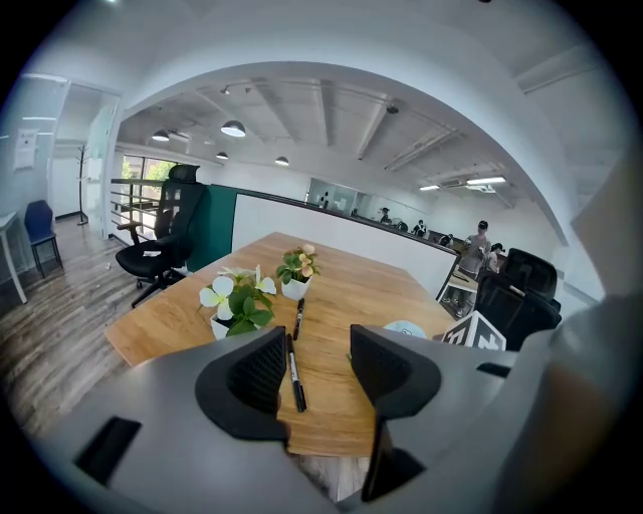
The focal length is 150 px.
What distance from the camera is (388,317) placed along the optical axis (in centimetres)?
44.1

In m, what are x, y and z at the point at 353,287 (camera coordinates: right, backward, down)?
(0.130, -0.579, 0.137)

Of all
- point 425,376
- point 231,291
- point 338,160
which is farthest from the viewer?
point 338,160

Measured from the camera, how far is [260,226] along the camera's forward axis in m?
1.049

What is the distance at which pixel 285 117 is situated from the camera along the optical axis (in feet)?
11.621

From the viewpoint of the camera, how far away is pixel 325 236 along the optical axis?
1.037 meters

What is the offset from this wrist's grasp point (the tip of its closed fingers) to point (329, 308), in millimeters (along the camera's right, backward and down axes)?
(18, -307, 107)

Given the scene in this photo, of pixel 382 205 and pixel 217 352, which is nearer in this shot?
pixel 217 352

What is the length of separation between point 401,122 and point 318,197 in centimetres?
382.4

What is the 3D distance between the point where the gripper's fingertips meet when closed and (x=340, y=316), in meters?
0.315

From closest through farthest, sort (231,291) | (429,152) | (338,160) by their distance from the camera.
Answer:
(231,291) → (429,152) → (338,160)

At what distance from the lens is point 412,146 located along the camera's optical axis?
334.7 cm

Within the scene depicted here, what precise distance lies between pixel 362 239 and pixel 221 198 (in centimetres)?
111.6

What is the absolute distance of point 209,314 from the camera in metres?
0.271

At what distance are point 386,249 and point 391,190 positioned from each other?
213.75 inches

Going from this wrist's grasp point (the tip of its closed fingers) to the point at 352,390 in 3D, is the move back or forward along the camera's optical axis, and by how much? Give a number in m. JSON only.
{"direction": "forward", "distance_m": 0.098}

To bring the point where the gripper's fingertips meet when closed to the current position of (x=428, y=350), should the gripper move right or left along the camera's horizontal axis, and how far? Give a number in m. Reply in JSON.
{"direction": "right", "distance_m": 0.048}

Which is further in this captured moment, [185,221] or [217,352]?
[185,221]

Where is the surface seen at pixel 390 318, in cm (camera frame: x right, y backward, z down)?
(22.6, -43.9, 21.2)

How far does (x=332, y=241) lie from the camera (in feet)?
3.418

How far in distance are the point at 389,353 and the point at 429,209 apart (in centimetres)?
713.0

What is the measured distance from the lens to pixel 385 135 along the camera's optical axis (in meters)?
3.383

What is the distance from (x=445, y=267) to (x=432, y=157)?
4343 millimetres

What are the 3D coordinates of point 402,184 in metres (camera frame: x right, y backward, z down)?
(3.207, -5.183, -2.683)

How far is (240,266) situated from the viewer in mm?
492

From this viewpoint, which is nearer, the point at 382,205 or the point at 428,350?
the point at 428,350

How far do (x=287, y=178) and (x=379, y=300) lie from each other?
6146 mm
